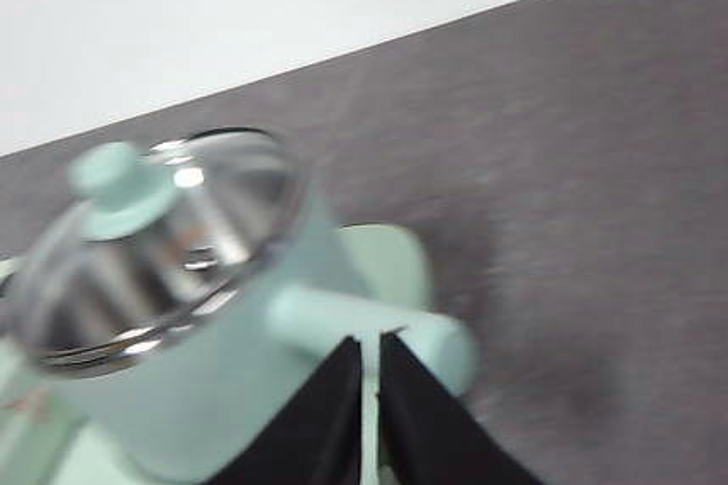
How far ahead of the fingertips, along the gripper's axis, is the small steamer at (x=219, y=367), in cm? 15.8 centimeters in the pointing direction.
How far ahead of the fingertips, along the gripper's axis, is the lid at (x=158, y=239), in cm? 21.6 centimeters in the pointing direction.
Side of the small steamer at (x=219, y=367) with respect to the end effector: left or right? Going by the photo, left.
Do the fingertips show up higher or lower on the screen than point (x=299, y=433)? The fingertips are higher in the shot.
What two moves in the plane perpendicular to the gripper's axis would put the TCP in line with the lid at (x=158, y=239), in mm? Move the gripper 97 millimeters to the left and 83 millimeters down.
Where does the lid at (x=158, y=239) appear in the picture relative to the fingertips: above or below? The lid at (x=158, y=239) appears above the fingertips in the picture.
